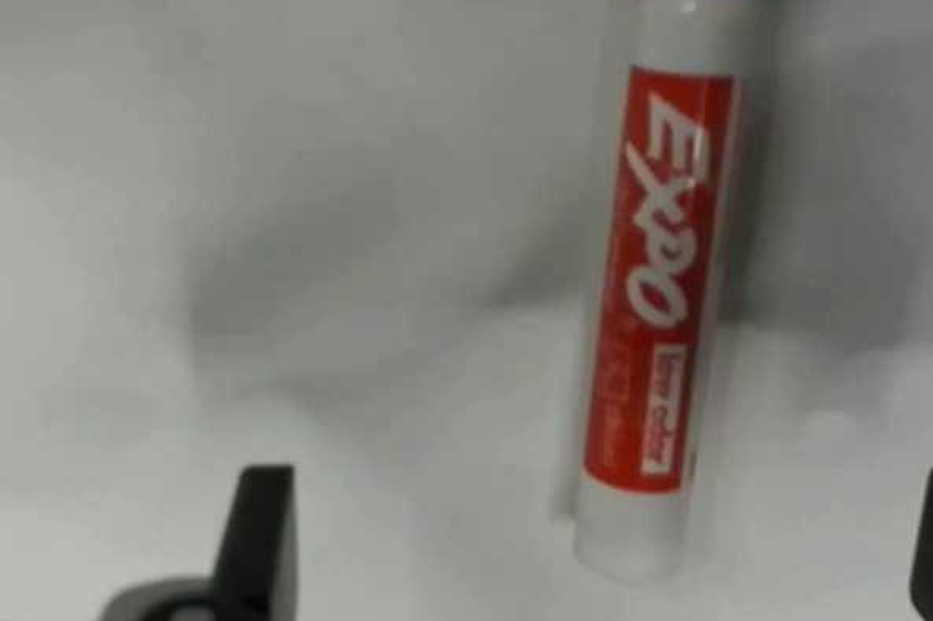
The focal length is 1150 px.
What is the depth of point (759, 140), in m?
0.178
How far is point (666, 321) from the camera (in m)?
0.173
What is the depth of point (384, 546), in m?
0.210
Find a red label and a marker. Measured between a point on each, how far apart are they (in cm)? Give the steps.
Red label: pixel (682, 106), depth ≈ 16.3 cm
Marker: pixel (653, 444), depth ≈ 18.1 cm
Offset in the image plane ≈ 4.9 cm
Depth offset = 18.1 - 16.3 = 1.8 cm
Straight-line distance = √(offset in the image plane² + depth offset²) = √(4.9² + 1.8²) = 5.2 cm
